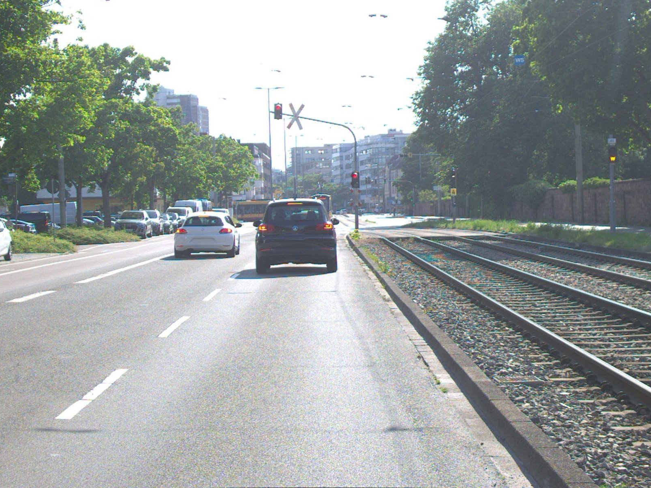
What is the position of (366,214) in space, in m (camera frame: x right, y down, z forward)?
(1.92, -1.35, 65.41)

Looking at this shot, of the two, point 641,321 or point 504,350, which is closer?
point 504,350

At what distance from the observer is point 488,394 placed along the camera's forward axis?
10251mm

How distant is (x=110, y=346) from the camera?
14.4 m

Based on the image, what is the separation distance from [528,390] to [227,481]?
349cm

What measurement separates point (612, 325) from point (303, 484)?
31.9ft

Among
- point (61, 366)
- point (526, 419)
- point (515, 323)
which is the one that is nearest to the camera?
point (526, 419)

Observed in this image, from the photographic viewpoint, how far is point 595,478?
22.7 feet

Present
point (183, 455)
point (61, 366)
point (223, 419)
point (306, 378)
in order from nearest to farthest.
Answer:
1. point (183, 455)
2. point (223, 419)
3. point (306, 378)
4. point (61, 366)

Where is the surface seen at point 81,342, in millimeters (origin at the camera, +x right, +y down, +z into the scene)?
(-2584, 1038, 14750)

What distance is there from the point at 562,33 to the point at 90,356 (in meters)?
45.9

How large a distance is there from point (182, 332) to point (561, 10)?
137 ft

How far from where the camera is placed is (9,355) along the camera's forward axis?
13.5m

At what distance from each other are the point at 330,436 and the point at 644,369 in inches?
171

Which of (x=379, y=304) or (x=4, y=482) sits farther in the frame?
(x=379, y=304)

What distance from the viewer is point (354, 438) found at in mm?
8908

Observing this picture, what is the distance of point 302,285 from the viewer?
78.4 feet

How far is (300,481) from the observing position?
746 centimetres

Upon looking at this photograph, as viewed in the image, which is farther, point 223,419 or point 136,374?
point 136,374

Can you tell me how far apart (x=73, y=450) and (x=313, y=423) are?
1.71 m

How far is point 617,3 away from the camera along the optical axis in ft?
175

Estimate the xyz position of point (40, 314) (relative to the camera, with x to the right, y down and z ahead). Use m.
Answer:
(-3.74, 0.91, 18.24)

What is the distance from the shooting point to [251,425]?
364 inches
